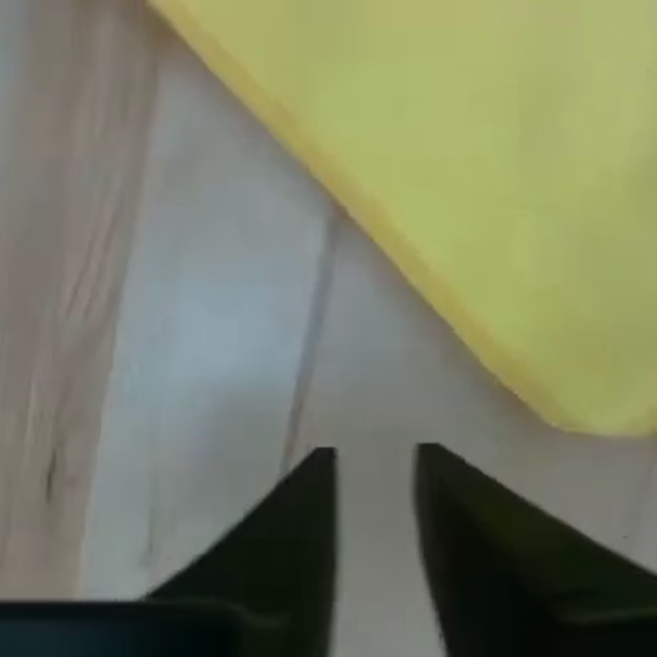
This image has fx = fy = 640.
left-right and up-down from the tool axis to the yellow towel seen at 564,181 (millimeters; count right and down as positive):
(40, -46)
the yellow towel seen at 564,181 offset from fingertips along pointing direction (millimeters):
36
